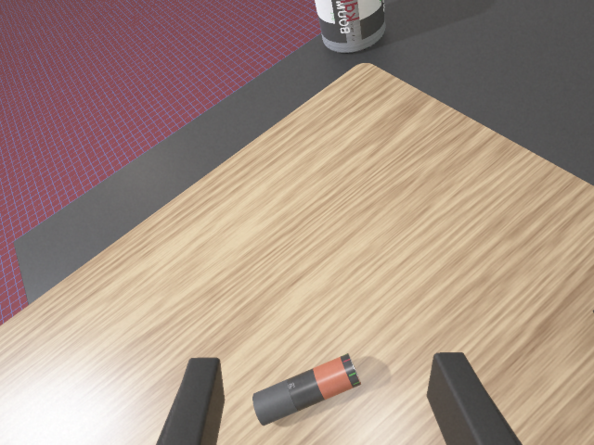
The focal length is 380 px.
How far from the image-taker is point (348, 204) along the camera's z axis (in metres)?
0.33

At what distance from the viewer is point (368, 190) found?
33.1cm

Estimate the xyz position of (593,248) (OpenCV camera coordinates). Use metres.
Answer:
(0.207, 0.018, 0.262)

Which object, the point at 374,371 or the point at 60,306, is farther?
the point at 60,306

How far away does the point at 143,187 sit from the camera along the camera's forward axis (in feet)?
1.32

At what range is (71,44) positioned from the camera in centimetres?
232.1

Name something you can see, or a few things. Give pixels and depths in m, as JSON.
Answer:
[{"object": "battery", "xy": [305, 389], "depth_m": 0.241}]

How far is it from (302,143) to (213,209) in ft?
0.36

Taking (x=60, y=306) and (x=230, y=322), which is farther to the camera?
(x=60, y=306)

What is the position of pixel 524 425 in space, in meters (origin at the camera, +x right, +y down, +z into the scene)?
(0.134, 0.120, 0.221)

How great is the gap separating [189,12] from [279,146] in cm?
219.0

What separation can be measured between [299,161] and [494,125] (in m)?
0.18

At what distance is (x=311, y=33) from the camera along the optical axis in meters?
1.77

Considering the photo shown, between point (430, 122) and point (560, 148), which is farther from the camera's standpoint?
point (430, 122)

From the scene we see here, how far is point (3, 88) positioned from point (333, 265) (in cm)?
276.0

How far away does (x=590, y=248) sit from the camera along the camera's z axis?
26.2 centimetres

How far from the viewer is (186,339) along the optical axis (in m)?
0.30

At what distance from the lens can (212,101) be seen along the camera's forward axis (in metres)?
1.69
